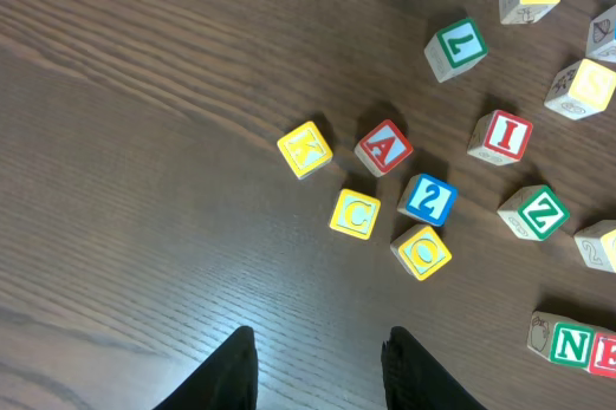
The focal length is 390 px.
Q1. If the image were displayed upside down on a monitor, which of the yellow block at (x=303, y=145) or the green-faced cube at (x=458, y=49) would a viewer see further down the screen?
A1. the green-faced cube

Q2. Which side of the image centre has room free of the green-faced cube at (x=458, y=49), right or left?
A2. left

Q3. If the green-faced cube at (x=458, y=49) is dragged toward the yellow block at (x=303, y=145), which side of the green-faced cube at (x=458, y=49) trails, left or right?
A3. right

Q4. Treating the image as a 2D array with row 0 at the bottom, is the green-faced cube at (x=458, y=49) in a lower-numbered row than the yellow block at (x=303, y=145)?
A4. no

